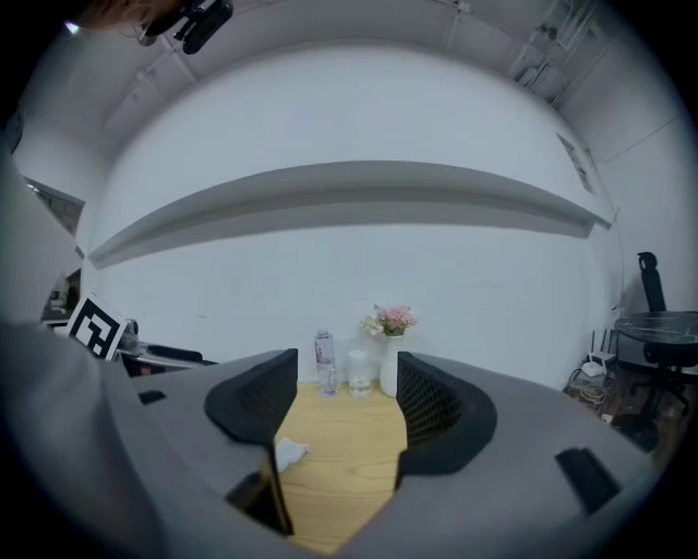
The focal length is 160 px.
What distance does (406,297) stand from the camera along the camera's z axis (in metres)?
0.578

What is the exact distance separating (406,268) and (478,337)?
1.408ft

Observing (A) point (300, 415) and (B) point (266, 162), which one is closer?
(A) point (300, 415)

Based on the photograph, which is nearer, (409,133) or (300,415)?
(300,415)

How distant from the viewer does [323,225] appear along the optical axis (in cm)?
61.4

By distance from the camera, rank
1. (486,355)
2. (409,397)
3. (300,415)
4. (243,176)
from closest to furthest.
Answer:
1. (409,397)
2. (300,415)
3. (243,176)
4. (486,355)

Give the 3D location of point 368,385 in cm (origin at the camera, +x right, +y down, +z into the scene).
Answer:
(5.8, 35.1, 45.4)

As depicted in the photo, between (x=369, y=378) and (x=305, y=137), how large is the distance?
84.5 centimetres

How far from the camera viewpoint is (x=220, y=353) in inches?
22.44

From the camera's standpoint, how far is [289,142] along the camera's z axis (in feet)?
1.561

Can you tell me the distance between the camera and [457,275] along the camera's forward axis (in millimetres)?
581

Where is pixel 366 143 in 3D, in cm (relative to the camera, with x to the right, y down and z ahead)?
(5.8, -43.7, 46.7)

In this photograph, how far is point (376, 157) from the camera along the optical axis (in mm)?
460

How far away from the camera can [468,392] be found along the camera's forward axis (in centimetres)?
4.2

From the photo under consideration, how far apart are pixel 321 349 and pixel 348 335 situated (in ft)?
0.412

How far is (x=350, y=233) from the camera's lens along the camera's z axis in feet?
1.994

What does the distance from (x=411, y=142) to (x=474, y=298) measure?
63.9 centimetres

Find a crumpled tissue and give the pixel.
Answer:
(288, 452)
